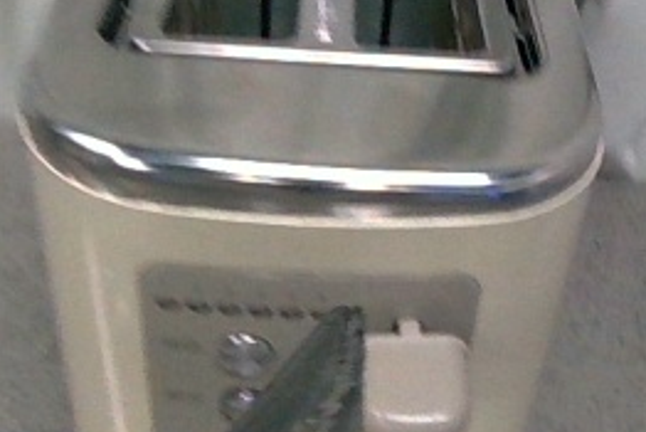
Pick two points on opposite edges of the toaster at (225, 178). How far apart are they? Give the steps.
Physical size ≈ 13.4 cm
Edges: (30, 154), (577, 224)
Size in the image = √((577 − 30)² + (224 − 154)²) = 551 px
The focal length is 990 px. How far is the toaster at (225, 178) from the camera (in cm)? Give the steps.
Depth = focal length × physical size / size in the image = 990 × 13.4 / 551 = 24.1 cm
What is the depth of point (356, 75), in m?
0.25
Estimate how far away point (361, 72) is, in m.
0.25
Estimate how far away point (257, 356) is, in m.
0.25
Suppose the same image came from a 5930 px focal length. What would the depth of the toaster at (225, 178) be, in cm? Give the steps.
Depth = focal length × physical size / size in the image = 5930 × 13.4 / 551 = 144.2 cm
